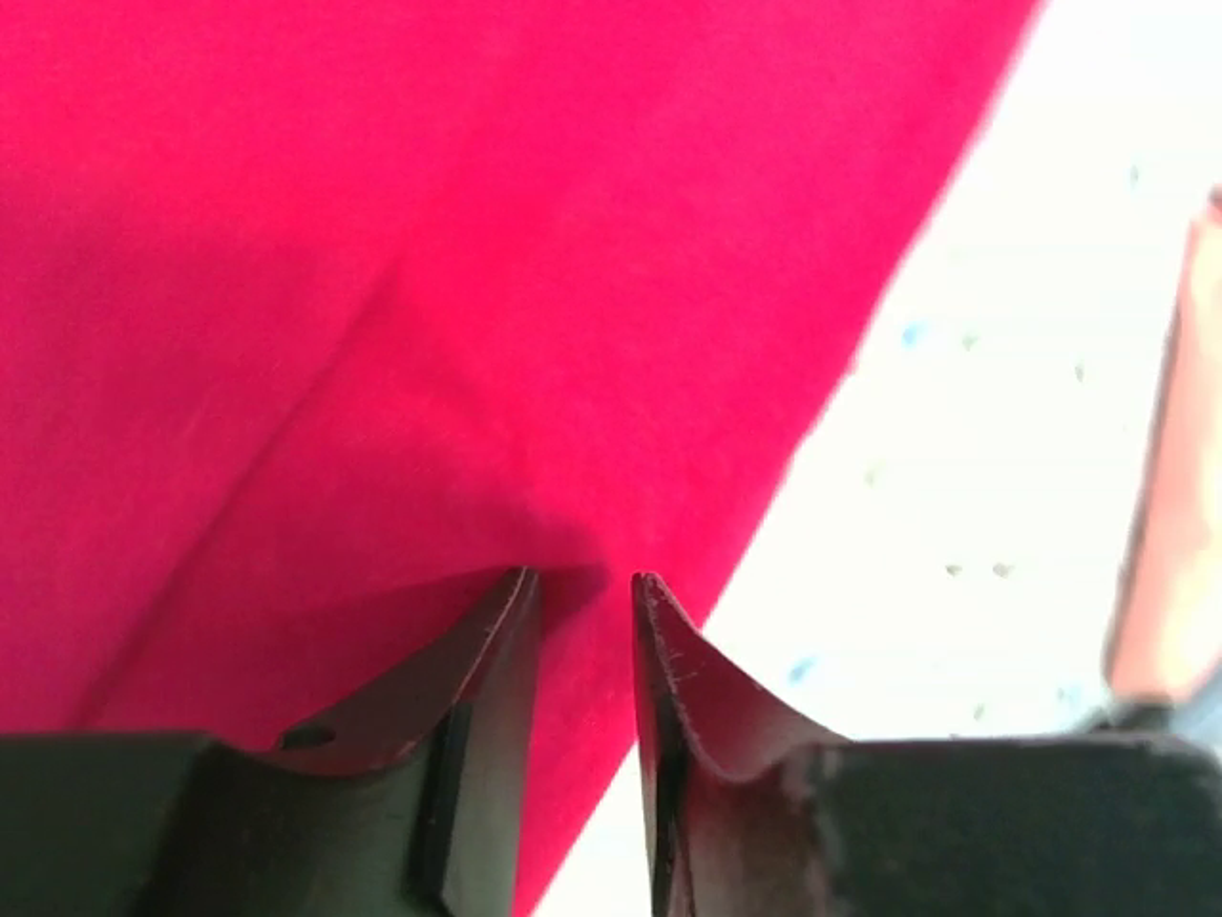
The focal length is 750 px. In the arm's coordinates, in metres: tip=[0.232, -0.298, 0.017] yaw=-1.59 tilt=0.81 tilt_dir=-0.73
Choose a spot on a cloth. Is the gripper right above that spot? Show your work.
Cloth: pixel (401, 300)
Going straight down, the gripper lands at: (565, 576)
Error right in the picture ≈ -0.029 m
Error up in the picture ≈ 0.055 m
Picture right, in the arm's axes = (cos(yaw), sin(yaw)) = (cos(-1.59), sin(-1.59)) = (-0.019, -1.000)
Picture up, in the arm's axes = (-sin(yaw), cos(yaw)) = (1.000, -0.019)
Move = error right × picture right + error up × picture up = -0.029 × (-0.019, -1.000) + 0.055 × (1.000, -0.019) = (0.056, 0.028) m
Target = tip + move = (0.232, -0.298) + (0.056, 0.028) = (0.288, -0.270) m
Distance to move = √(0.056² + 0.028²) = 0.063 m
Lined up (within 0.02 m)? 0.063 ≥ 0.02, so no
